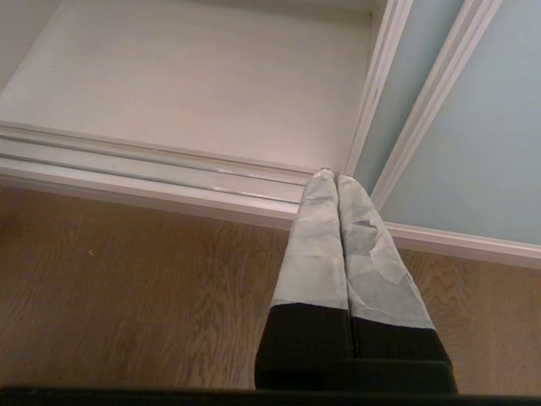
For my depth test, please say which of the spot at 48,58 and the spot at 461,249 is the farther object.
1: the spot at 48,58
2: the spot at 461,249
1
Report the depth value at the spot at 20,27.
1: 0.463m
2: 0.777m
2
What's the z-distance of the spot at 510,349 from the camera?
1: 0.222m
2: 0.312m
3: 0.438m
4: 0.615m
4
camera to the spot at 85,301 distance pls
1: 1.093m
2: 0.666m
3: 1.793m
2
